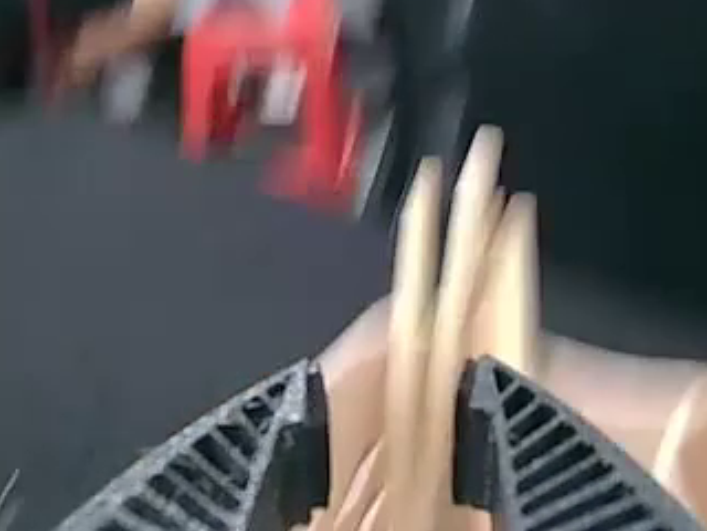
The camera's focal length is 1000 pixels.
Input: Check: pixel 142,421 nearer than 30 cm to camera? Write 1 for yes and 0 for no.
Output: 0
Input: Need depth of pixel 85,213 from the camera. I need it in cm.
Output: It's about 50.8 cm away.
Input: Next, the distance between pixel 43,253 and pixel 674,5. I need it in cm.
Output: Roughly 37.1 cm in a straight line.
